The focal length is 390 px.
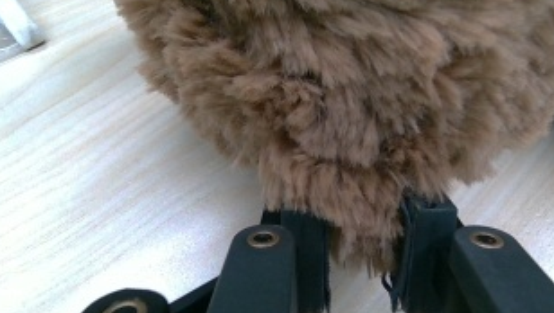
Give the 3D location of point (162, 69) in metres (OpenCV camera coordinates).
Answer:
(-0.025, -0.019, 0.090)

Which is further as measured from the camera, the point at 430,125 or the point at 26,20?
the point at 26,20

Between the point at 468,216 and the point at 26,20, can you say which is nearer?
the point at 468,216

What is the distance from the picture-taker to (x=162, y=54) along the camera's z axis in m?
0.086

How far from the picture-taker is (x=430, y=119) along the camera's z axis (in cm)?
7.5

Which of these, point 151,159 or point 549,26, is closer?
point 549,26

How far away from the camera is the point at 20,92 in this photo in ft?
0.588

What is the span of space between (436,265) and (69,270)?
114 millimetres

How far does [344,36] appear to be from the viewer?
0.069 meters

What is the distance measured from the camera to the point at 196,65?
0.078 meters

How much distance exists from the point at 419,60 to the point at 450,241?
1.48 inches

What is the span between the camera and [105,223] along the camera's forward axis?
141 millimetres

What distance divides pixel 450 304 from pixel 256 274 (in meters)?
0.038

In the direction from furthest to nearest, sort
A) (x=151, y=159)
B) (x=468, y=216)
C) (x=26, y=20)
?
1. (x=26, y=20)
2. (x=151, y=159)
3. (x=468, y=216)

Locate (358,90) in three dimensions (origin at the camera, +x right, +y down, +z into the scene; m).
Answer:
(0.016, -0.012, 0.073)

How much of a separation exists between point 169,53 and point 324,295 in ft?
0.196

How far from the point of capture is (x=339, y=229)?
8.3 centimetres

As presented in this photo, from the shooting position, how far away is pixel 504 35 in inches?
2.68

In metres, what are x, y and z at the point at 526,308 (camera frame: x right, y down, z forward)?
(0.035, 0.021, 0.051)

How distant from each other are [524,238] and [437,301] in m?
0.070

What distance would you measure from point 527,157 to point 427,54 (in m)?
0.109

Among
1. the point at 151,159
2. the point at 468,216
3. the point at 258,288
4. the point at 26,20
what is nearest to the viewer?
the point at 258,288

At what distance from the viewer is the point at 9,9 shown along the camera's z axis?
0.620 feet
